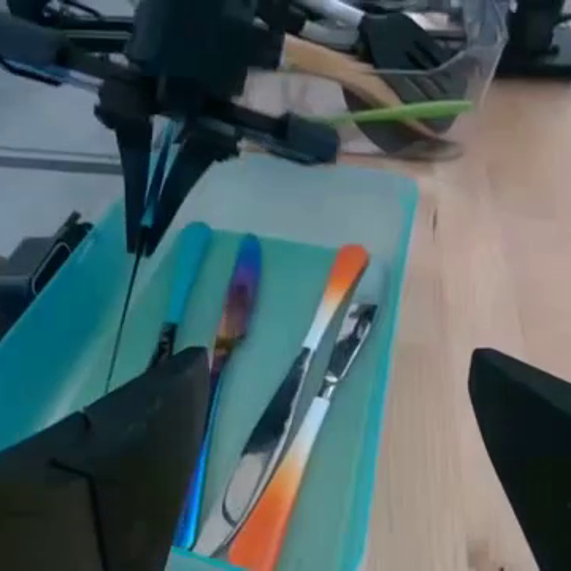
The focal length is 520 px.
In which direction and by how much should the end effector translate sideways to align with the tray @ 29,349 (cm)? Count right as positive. -16
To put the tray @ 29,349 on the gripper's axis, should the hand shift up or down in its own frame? down
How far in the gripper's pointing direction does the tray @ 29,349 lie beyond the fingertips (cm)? 16
